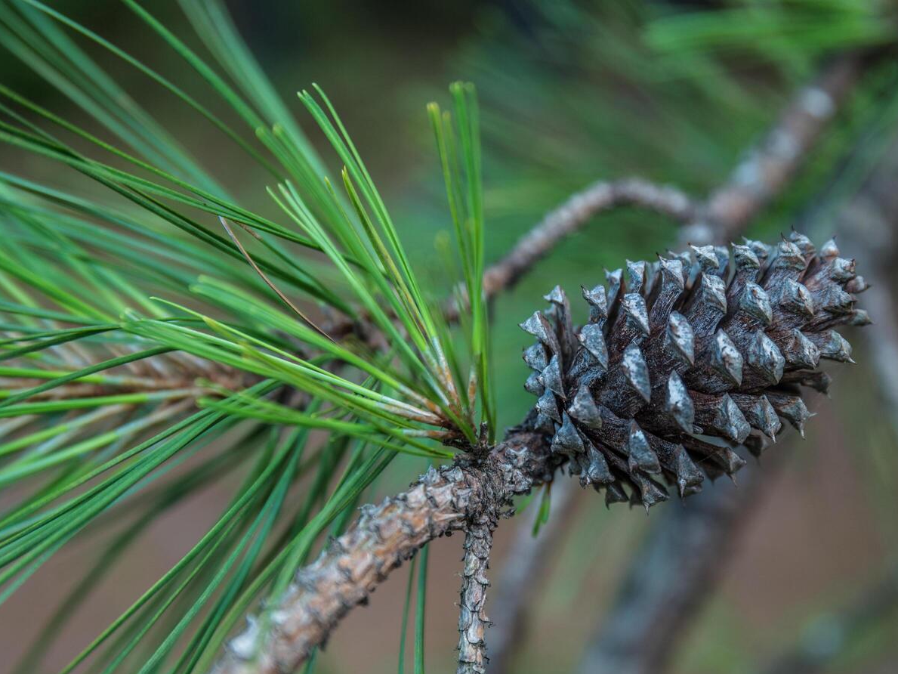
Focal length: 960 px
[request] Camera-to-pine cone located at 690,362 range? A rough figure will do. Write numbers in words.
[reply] nineteen centimetres
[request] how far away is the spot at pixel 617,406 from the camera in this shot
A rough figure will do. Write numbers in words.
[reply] twenty centimetres
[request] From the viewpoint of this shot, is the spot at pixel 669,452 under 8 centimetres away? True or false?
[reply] false
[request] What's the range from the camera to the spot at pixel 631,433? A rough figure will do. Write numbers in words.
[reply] twenty centimetres
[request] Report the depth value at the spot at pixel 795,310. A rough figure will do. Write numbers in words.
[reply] twenty centimetres
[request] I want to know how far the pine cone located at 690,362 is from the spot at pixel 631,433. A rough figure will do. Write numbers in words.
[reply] two centimetres
